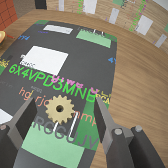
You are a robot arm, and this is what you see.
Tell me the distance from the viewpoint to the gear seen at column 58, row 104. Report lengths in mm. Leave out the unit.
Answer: 141
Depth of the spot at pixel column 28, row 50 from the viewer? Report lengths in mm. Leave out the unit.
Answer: 212
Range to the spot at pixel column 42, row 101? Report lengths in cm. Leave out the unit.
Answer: 16.1
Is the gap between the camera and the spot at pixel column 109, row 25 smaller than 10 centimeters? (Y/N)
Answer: N
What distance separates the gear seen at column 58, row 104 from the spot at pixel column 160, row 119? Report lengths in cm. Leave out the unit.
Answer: 23.6
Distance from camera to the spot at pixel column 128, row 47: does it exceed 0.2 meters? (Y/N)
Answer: Y
